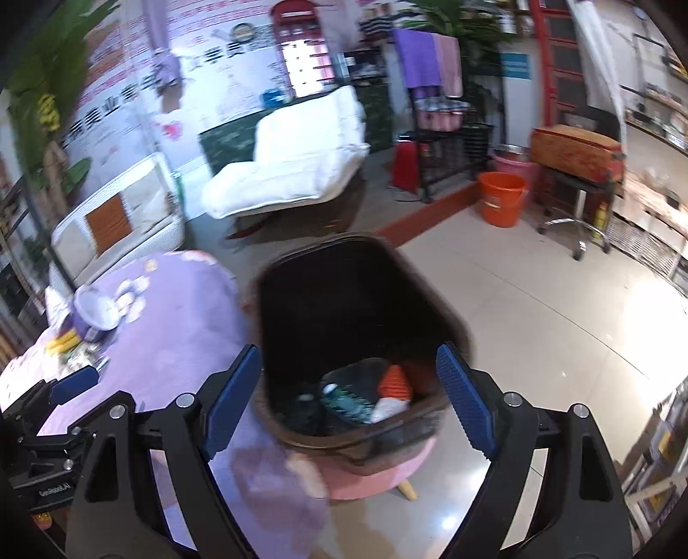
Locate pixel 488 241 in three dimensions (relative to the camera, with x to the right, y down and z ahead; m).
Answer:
(0.736, -0.195, 1.262)

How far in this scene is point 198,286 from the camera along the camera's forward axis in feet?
1.039

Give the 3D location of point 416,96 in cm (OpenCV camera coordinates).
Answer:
(33.8, -91.1, 106.8)

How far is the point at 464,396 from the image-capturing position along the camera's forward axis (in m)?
0.080

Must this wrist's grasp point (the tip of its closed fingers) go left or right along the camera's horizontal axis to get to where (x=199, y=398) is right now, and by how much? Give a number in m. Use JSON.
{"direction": "left", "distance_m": 0.050}

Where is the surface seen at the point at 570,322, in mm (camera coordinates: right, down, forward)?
(881, 174, 771)

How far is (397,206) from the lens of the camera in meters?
1.452

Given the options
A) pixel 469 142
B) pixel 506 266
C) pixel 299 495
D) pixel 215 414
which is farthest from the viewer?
pixel 469 142

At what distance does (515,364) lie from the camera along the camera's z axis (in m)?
0.733

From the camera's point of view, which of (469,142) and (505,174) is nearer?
(505,174)

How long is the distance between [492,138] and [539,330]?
5.248ft

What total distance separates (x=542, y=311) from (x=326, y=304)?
35.91 inches

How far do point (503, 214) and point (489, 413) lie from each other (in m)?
1.526

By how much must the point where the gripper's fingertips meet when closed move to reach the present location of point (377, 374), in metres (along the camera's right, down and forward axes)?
(0.058, 0.163, 0.394)

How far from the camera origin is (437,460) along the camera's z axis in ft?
1.911

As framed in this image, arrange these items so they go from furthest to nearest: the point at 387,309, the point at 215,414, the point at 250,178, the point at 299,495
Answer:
1. the point at 250,178
2. the point at 387,309
3. the point at 299,495
4. the point at 215,414

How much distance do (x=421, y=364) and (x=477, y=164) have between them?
1.703 meters

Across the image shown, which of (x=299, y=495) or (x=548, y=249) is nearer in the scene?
(x=299, y=495)

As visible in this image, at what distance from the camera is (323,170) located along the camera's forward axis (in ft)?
3.360

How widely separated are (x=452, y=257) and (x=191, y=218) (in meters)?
2.345

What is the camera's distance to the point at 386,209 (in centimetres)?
144.8

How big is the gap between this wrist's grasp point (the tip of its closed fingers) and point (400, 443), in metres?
0.107

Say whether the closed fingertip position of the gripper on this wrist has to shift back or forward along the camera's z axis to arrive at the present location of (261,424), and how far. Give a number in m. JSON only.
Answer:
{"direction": "forward", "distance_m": 0.065}

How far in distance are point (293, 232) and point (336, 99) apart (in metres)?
0.994

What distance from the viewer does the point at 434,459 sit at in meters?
0.590

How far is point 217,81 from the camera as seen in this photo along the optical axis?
1.754 metres

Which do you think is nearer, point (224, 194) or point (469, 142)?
point (224, 194)
